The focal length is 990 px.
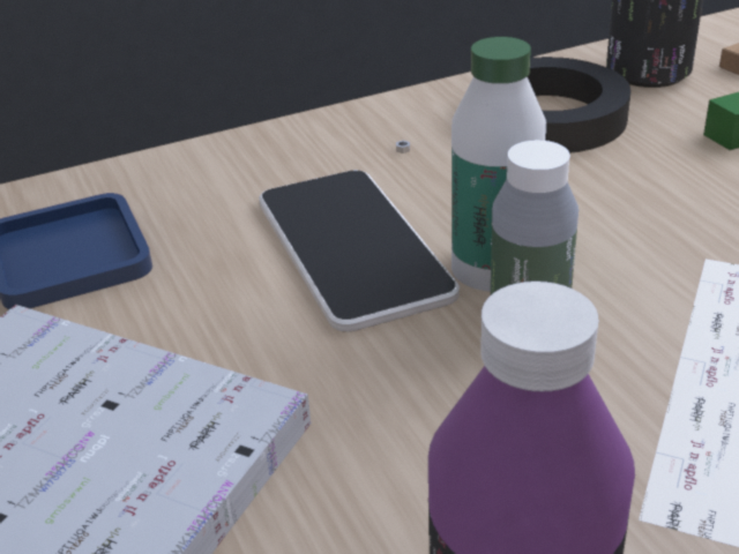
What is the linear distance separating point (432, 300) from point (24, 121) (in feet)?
7.733

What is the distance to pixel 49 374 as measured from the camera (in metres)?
0.487

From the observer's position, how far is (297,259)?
58.4 centimetres

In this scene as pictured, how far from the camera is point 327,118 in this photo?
0.754 m

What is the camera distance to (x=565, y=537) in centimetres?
26.3

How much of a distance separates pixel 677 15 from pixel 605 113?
0.114m

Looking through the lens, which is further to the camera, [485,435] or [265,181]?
[265,181]

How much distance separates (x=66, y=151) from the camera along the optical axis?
2.497 meters

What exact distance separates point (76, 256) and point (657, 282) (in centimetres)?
34.7

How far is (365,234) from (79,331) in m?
0.181

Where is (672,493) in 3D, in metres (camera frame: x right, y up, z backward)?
(0.133, -0.095, -0.432)

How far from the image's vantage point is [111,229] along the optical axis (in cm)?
63.0

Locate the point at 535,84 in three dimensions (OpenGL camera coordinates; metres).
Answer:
(0.128, 0.149, -0.763)

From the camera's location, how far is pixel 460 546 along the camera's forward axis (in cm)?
27.9

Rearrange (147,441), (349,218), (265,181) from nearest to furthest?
(147,441)
(349,218)
(265,181)

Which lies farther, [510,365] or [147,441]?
[147,441]

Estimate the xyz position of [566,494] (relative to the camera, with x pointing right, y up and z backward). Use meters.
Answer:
(0.052, -0.058, -0.262)

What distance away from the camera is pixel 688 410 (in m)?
0.475

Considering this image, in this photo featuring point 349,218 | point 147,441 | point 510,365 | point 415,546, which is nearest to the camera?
point 510,365

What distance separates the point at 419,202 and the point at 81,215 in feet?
0.727

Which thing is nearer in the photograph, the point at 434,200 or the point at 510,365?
the point at 510,365

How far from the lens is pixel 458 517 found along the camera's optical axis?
0.273m

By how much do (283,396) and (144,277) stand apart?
0.164m
